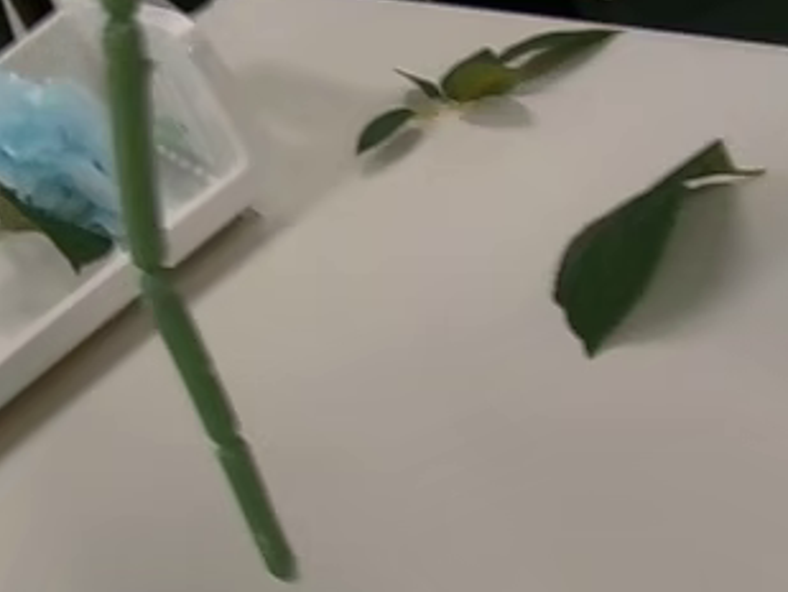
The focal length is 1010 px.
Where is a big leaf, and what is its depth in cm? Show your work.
Pixel: (610, 269)
Edge pixels: (566, 316), (722, 145)
Size in pixels = √((722 - 566)² + (316 - 145)²) = 231 px
Real size ≈ 9.2 cm
Distance = focal length × real size / size in pixels = 1010 × 9.2 / 231 = 40.2 cm
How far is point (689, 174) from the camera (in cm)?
39.6
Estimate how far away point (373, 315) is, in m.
0.493
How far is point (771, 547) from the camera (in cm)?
30.5
